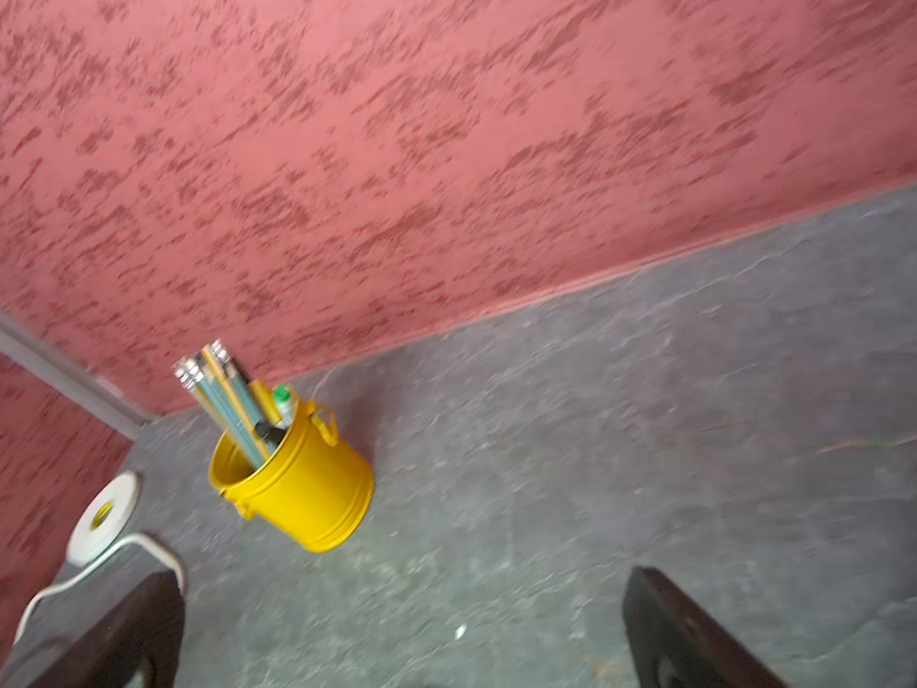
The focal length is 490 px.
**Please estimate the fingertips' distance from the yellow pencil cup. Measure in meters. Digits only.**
0.334

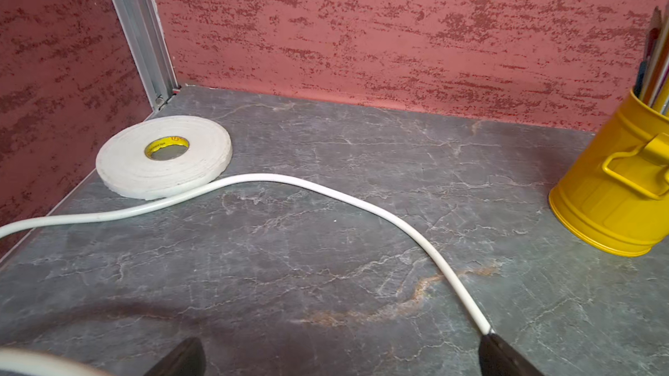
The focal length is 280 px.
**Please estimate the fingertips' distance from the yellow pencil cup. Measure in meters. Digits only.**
0.272

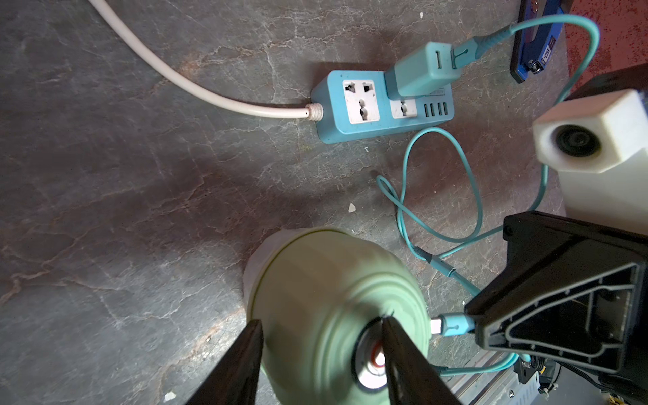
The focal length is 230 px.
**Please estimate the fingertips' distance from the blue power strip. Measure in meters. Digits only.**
0.149

